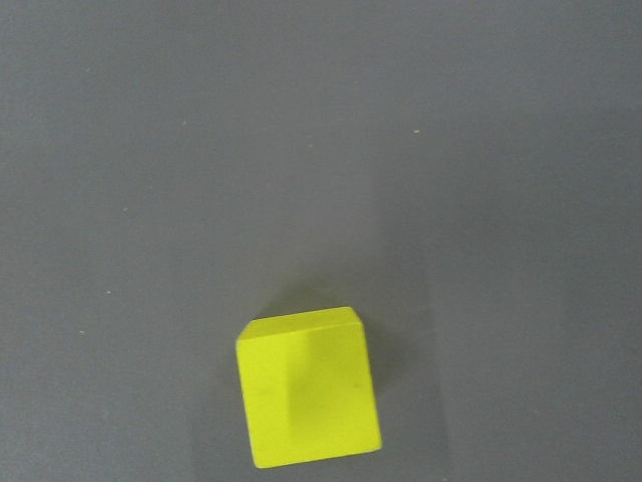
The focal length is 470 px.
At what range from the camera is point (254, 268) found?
0.228m

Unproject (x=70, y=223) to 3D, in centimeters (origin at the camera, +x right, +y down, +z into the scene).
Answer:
(-12.1, -0.8, 22.5)

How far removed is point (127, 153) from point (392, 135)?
130 millimetres

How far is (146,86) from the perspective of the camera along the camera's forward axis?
0.227m

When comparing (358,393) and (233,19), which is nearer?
(358,393)

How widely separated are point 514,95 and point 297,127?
0.358 ft

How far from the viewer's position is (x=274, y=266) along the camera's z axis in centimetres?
22.8

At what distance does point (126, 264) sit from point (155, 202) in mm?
33

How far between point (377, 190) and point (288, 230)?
1.90 inches

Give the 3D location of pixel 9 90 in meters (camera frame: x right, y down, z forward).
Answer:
(-0.151, -0.073, 0.225)

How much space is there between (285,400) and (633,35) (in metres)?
0.245

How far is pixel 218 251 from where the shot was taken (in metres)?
0.227

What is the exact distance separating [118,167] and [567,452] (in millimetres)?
262

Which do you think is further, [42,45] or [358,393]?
[42,45]

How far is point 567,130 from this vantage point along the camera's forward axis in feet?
0.765

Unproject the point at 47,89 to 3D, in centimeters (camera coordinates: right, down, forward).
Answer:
(-13.2, -7.4, 22.6)

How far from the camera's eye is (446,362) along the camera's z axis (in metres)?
0.230

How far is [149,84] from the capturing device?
0.745 ft

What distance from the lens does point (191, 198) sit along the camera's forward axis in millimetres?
227

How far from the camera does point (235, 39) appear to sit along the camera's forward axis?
22.8 centimetres
